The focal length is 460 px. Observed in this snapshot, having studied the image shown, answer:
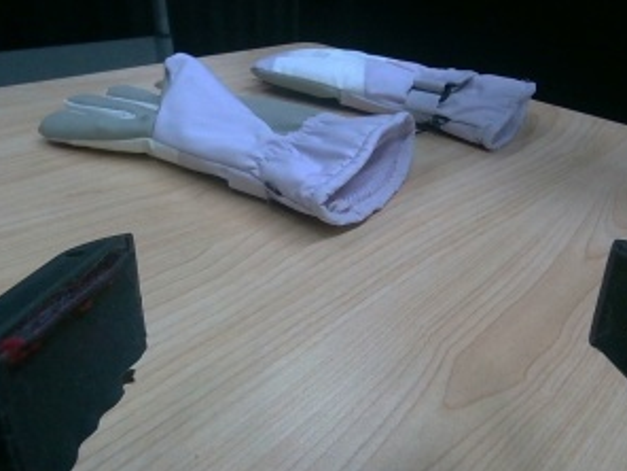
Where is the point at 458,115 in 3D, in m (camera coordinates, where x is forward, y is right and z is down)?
(0.340, 0.108, -0.089)

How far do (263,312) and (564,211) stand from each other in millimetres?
193

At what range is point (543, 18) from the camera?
1.596 feet

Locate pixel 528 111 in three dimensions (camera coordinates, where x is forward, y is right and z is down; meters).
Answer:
(0.424, 0.201, -0.116)

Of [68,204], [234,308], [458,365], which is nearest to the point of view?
[458,365]

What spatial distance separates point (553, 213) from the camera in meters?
0.267

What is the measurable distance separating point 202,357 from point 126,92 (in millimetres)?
257

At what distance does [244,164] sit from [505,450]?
0.183m

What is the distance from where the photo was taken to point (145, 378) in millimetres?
160

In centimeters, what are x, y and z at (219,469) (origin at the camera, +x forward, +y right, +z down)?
(13.4, -2.7, 6.8)

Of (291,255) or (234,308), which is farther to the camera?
(291,255)

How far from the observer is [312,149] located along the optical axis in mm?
258

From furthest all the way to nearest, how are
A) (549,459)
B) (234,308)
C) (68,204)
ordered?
1. (68,204)
2. (234,308)
3. (549,459)

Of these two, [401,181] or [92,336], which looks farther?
[401,181]

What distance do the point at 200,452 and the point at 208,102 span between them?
0.212m

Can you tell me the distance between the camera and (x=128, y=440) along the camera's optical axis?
14.1 centimetres

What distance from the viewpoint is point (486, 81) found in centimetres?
38.6

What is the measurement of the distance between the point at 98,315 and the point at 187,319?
11.6 cm

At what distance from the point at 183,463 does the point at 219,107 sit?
0.211m

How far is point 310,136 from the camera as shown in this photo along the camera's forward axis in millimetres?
269

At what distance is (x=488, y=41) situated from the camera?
0.538 meters

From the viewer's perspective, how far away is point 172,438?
0.466 feet

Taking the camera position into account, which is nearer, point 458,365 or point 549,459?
point 549,459
